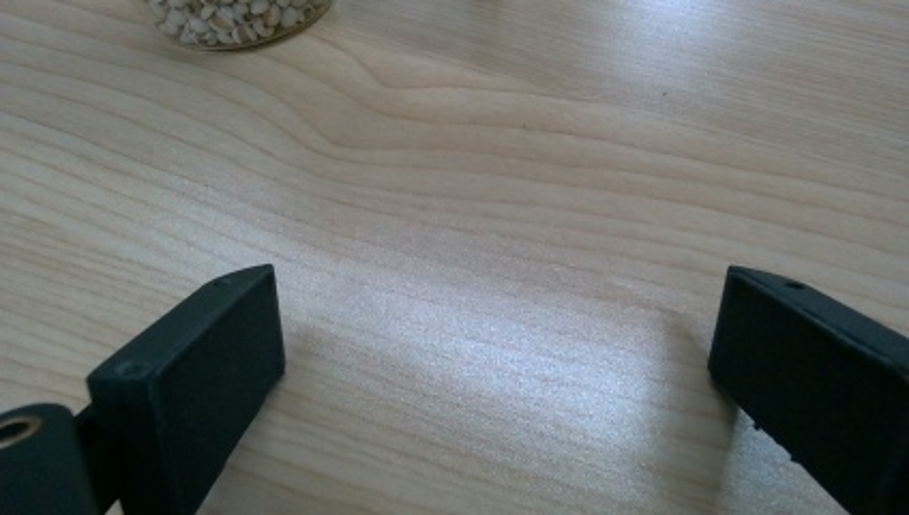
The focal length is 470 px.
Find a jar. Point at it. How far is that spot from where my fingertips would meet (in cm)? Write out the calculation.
Where the fingertips would meet: at (490, 284), depth: about 11.2 cm
Jar: at (206, 24), depth: about 13.4 cm
Forward = object depth - fingertip depth = 13.4 - 11.2 = 2.2 cm
Right of the fingertips: about -8.0 cm
Down from the fingertips: about -7.4 cm
Straight-line distance = sqrt(forward^2 + right^2 + down^2) = sqrt(2.2^2 + (-8.0)^2 + (-7.4)^2) = 11.1 cm
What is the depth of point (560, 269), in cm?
10.9
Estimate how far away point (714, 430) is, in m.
0.093
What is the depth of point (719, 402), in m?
0.095
